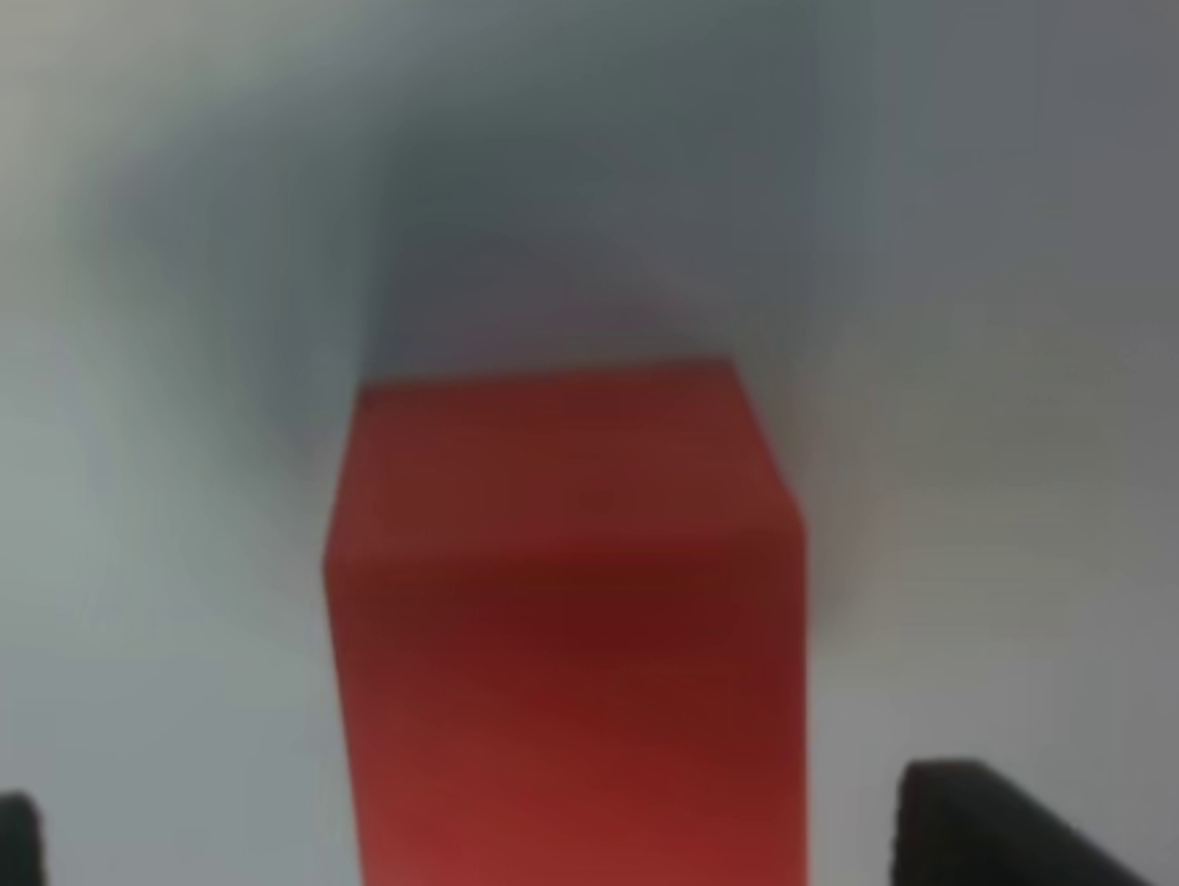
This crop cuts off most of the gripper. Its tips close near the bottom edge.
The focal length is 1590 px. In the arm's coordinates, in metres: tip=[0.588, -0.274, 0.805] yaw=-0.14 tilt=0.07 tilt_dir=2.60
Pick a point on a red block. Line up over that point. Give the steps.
Red block: at (569, 659)
Where the gripper would land: (453, 753)
Offset right in the picture ≈ 0.010 m
Offset up in the picture ≈ 0.009 m
Picture right, in the arm's axes = (cos(yaw), sin(yaw)) = (cos(-0.14), sin(-0.14)) = (0.990, -0.140)
Picture up, in the arm's axes = (-sin(yaw), cos(yaw)) = (0.140, 0.990)
Move = offset right * picture right + offset up * picture up = 0.010 * (0.990, -0.140) + 0.009 * (0.140, 0.990) = (0.011, 0.008) m
Goal = tip + move = (0.588, -0.274) + (0.011, 0.008) = (0.599, -0.266) m
Length of the move = sqrt(0.011^2 + 0.008^2) = 0.014 m
Already lined up (within 0.02 m)? 0.014 < 0.02, so yes
